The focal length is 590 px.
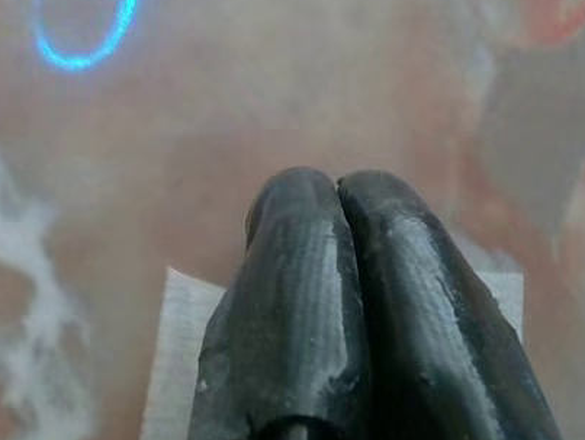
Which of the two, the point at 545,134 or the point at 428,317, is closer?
the point at 428,317

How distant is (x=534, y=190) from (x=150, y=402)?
0.338ft

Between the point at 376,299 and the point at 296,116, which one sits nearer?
the point at 376,299

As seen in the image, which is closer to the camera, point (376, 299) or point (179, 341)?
point (376, 299)

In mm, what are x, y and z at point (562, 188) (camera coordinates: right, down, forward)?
(67, -8, 146)

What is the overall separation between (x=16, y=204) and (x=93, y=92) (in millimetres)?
28

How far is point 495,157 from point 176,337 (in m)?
0.086

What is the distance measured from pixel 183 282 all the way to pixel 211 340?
0.181 ft

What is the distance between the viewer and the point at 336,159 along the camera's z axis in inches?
5.23

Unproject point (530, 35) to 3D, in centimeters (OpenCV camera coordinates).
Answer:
(5.9, -4.6, 14.3)

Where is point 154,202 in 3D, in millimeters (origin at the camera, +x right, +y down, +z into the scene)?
(-30, -4, 124)

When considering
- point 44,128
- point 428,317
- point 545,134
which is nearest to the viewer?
point 428,317

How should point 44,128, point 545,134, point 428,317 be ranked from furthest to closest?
point 545,134 > point 44,128 > point 428,317

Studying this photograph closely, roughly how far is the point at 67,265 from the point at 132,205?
0.060ft

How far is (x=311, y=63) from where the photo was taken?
0.131 metres

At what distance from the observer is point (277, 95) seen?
0.129m

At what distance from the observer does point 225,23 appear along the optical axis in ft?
0.414

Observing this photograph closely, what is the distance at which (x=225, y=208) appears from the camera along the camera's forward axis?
128mm

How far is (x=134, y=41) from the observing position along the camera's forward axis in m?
0.122

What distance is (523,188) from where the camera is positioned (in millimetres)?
144

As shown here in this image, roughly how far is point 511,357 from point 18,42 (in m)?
0.109

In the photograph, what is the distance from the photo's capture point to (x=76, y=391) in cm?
12.2

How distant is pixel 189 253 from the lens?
0.414ft
